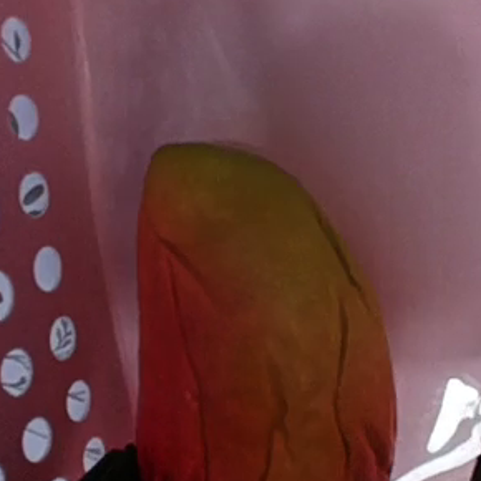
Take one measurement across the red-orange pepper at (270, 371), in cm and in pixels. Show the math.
True span ≈ 4.3 cm
Opposite edges: (140, 371), (392, 371)
Span in the image = 392 - 140 = 252 px
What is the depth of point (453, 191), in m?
0.109
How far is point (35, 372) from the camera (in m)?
0.097
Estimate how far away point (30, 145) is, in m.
0.100
